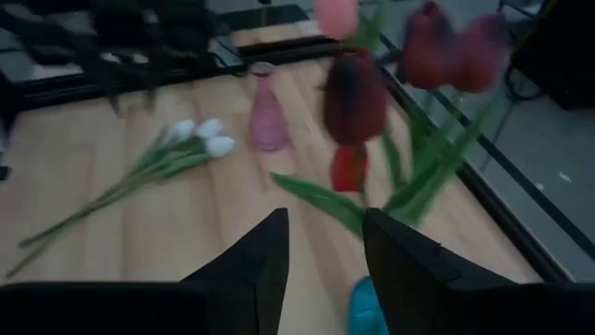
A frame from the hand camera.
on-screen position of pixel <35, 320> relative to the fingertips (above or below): Below
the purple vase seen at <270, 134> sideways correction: 2.4 in to the left
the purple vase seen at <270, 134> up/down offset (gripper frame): 2.7 in down
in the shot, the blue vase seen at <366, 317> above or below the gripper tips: Below
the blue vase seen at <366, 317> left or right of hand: Right
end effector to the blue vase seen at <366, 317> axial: 5.7 in
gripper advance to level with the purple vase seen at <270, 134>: 15.5 in
